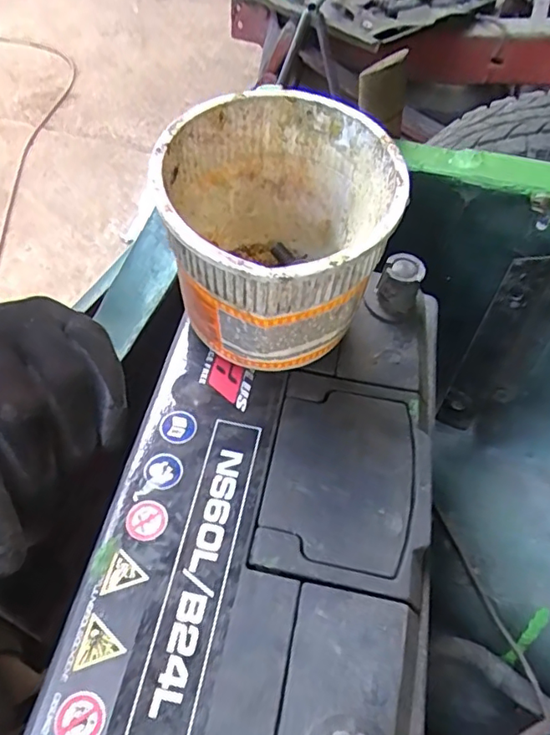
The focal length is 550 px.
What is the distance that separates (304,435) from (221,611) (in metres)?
0.074

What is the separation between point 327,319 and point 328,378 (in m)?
0.041

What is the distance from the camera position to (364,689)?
0.174m

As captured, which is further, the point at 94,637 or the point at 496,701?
the point at 496,701

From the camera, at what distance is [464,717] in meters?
0.346

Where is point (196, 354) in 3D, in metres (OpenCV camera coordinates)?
(-0.035, -0.006, 0.240)

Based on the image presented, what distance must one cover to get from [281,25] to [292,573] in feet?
4.779

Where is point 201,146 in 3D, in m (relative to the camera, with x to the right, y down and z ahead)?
(-0.029, -0.087, 0.216)

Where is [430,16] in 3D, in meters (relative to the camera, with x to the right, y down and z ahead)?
(0.356, -0.802, 1.251)

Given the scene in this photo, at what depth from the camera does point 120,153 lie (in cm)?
228.9

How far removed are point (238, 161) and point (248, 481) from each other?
13.3 cm

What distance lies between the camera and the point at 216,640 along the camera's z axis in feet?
0.584

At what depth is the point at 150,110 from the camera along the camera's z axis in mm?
2445

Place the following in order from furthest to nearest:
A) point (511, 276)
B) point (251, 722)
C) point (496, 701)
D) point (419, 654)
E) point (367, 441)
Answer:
point (496, 701) > point (511, 276) > point (367, 441) > point (419, 654) > point (251, 722)

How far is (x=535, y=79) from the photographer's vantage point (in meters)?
1.201

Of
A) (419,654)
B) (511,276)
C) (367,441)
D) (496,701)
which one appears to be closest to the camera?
(419,654)

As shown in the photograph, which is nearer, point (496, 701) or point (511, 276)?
point (511, 276)

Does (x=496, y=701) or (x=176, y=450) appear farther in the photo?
(x=496, y=701)

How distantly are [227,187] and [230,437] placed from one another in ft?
0.353

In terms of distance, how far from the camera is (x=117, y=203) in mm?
2080

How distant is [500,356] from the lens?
1.055 ft

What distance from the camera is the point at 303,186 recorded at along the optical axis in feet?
0.800

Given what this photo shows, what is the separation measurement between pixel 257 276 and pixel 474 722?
1.111 ft
